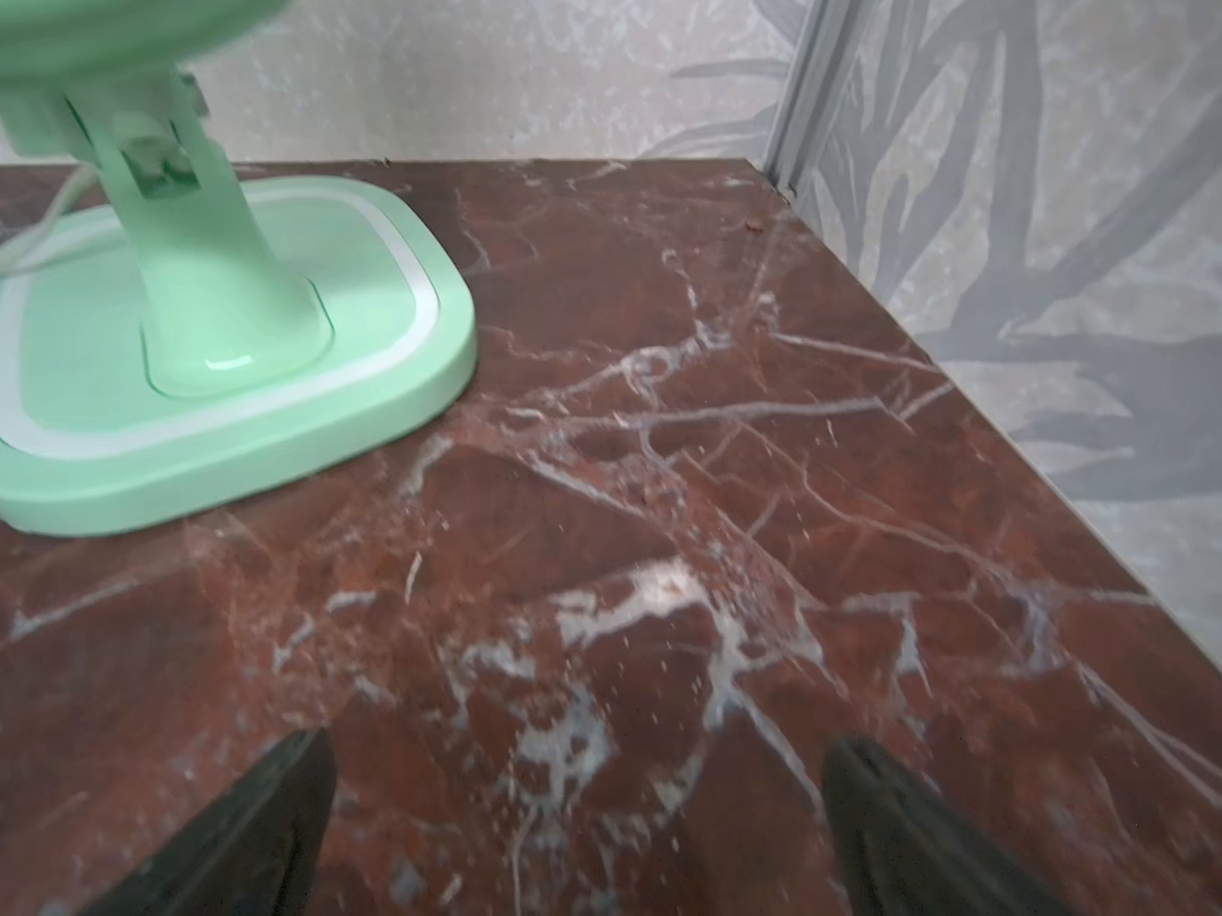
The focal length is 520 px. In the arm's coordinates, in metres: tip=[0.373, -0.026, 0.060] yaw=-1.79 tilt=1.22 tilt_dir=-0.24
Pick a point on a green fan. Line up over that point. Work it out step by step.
Green fan: at (201, 372)
Spot straight below the gripper: (565, 820)
Offset right in the image ≈ -0.136 m
Offset up in the image ≈ 0.121 m
Image right, in the arm's axes = (cos(yaw), sin(yaw)) = (cos(-1.79), sin(-1.79)) = (-0.217, -0.976)
Image up, in the arm's axes = (-sin(yaw), cos(yaw)) = (0.976, -0.217)
Move = offset right × image right + offset up × image up = -0.136 × (-0.217, -0.976) + 0.121 × (0.976, -0.217) = (0.148, 0.106) m
New position = tip + move = (0.373, -0.026) + (0.148, 0.106) = (0.521, 0.080) m
Distance to move = √(0.148² + 0.106²) = 0.182 m
Lined up to begin with (within 0.02 m)? 0.182 ≥ 0.02, so no
